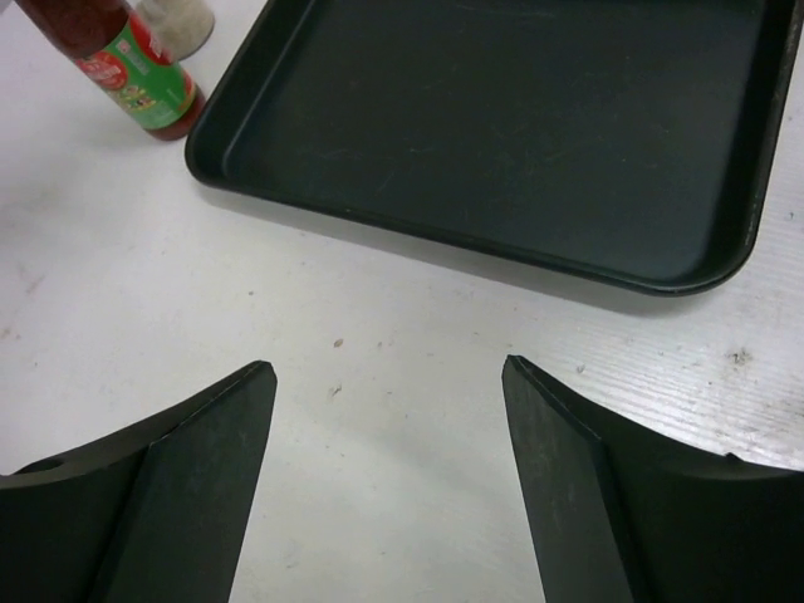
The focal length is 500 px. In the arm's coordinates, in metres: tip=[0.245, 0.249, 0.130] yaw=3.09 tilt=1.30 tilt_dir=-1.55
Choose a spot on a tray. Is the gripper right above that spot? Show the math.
Tray: pixel (591, 138)
Going straight down, the gripper lands at: (454, 432)
Error right in the picture ≈ 0.090 m
Error up in the picture ≈ 0.161 m
Picture right, in the arm's axes = (cos(yaw), sin(yaw)) = (cos(3.09), sin(3.09)) = (-0.999, 0.052)
Picture up, in the arm's axes = (-sin(yaw), cos(yaw)) = (-0.052, -0.999)
Move = error right · picture right + error up · picture up = 0.090 · (-0.999, 0.052) + 0.161 · (-0.052, -0.999) = (-0.098, -0.156) m
New position = tip + move = (0.245, 0.249) + (-0.098, -0.156) = (0.147, 0.093) m
Distance to move = √((-0.098)² + (-0.156)²) = 0.184 m
Lined up (within 0.02 m)? 0.184 ≥ 0.02, so no
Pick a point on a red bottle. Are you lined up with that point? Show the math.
Red bottle: pixel (102, 34)
Going straight down, the gripper lands at: (454, 432)
Error right in the picture ≈ -0.185 m
Error up in the picture ≈ 0.230 m
Picture right, in the arm's axes = (cos(yaw), sin(yaw)) = (cos(3.09), sin(3.09)) = (-0.999, 0.052)
Picture up, in the arm's axes = (-sin(yaw), cos(yaw)) = (-0.052, -0.999)
Move = error right · picture right + error up · picture up = -0.185 · (-0.999, 0.052) + 0.230 · (-0.052, -0.999) = (0.173, -0.239) m
New position = tip + move = (0.245, 0.249) + (0.173, -0.239) = (0.418, 0.010) m
Distance to move = √(0.173² + (-0.239)²) = 0.295 m
Lined up (within 0.02 m)? 0.295 ≥ 0.02, so no
